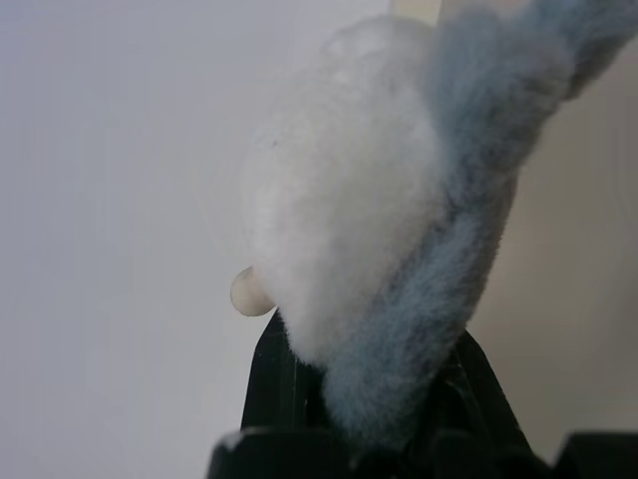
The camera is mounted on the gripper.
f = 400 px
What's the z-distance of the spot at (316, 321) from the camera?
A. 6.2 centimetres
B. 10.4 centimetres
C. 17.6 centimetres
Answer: A
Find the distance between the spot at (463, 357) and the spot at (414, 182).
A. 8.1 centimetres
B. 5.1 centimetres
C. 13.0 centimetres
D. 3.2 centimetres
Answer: D
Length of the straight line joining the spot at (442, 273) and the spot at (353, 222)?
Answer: 1.5 centimetres
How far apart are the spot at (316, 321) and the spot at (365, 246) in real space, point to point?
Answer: 1.4 centimetres
